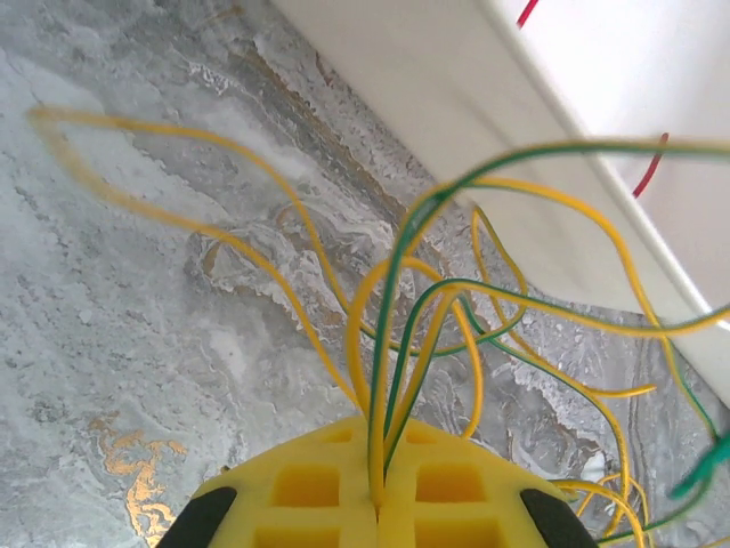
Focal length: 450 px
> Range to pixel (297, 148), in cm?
~14.9 cm
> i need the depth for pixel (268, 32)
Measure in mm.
~143 mm
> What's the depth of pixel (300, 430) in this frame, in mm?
~150 mm
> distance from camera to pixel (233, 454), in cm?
~13.9 cm
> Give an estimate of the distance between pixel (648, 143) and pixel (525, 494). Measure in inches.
~9.3 in
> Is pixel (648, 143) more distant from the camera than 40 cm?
No
